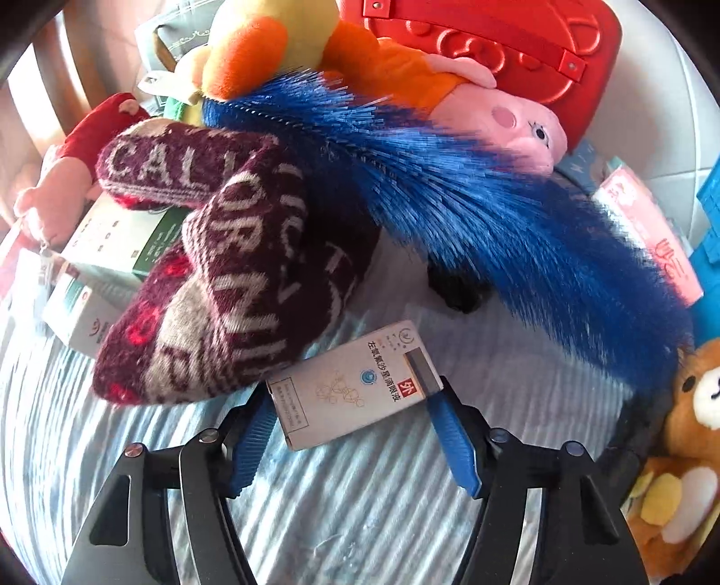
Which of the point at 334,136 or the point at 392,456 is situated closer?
the point at 334,136

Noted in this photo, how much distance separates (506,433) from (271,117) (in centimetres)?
14.3

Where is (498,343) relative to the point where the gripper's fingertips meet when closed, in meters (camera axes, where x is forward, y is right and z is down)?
(0.005, 0.076, -0.017)

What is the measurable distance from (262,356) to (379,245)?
10.2 centimetres

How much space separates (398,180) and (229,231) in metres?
0.06

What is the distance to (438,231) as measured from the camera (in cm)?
8.8

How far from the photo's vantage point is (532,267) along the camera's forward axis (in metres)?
0.08

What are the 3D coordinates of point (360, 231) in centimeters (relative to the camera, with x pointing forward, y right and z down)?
(10.9, 0.2, -3.1)

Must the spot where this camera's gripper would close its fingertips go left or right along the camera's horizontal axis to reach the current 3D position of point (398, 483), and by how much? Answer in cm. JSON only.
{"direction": "right", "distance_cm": 1.8}

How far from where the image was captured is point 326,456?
0.360ft

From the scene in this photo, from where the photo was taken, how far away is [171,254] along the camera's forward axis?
0.335 ft

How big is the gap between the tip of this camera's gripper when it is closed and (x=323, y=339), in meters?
0.03

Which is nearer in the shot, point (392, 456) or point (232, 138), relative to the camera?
point (232, 138)

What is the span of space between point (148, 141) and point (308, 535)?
18.4 cm

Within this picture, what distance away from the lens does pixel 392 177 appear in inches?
3.39

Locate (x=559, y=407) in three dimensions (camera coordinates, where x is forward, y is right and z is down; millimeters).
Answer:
(118, 115, 56)

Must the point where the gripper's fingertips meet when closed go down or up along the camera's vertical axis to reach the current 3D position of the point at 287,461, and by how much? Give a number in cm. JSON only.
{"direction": "down", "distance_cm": 3.2}

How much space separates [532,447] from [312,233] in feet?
0.35

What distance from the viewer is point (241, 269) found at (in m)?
0.07

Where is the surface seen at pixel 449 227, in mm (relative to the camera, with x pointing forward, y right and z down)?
(86, 32, -27)

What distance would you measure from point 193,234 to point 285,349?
0.162 ft

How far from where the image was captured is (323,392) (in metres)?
0.10

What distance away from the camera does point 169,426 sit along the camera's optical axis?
0.11m

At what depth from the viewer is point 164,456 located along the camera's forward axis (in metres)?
0.06
